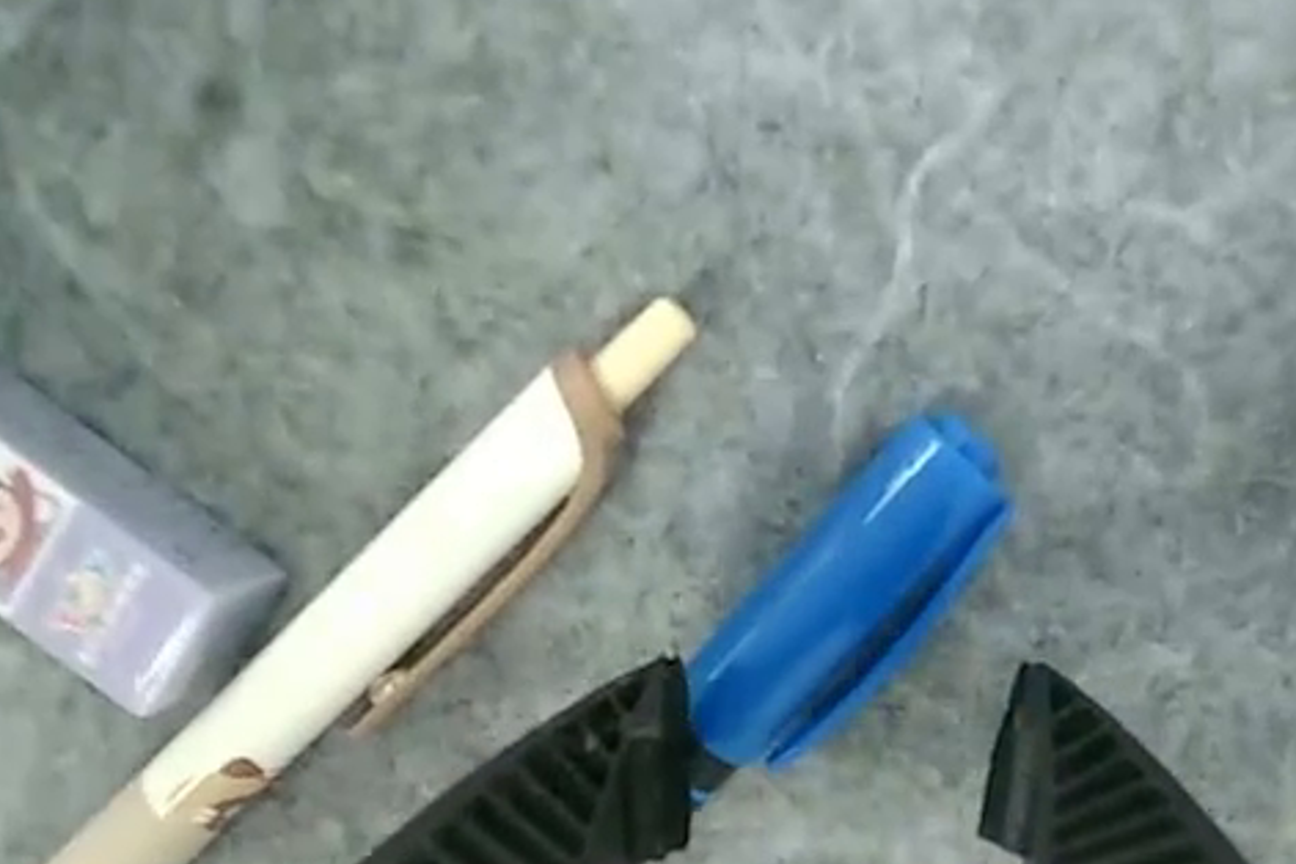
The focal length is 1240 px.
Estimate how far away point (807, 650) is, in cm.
12.4
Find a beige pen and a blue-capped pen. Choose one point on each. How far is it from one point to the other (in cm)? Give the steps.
Beige pen: pixel (381, 639), depth ~ 13.1 cm
Blue-capped pen: pixel (851, 584), depth ~ 12.2 cm
Offset in the image plane ~ 5.0 cm
Depth offset = 13.1 - 12.2 = 0.9 cm
Total distance = sqrt(offset in the image plane**2 + depth offset**2) = sqrt(5.0**2 + 0.9**2) = 5.1 cm
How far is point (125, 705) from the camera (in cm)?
13.4
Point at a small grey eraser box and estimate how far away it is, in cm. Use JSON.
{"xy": [50, 546], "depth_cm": 13.1}
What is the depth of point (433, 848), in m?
0.103
